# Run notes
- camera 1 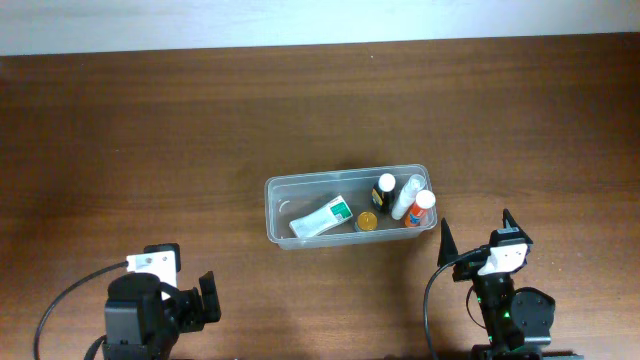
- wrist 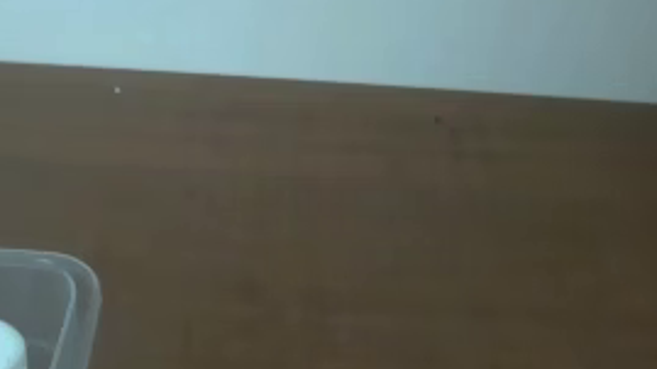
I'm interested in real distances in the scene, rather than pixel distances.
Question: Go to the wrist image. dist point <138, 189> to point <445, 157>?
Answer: 21 centimetres

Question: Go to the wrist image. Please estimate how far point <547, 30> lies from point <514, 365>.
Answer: 34 centimetres

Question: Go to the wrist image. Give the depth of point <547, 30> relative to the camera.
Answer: 63 centimetres

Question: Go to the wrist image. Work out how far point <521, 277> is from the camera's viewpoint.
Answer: 43 centimetres

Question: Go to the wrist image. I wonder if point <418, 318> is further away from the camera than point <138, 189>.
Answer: No

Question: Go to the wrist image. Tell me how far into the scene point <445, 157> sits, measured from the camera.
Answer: 54 centimetres

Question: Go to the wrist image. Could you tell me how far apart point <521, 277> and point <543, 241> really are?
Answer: 4 centimetres

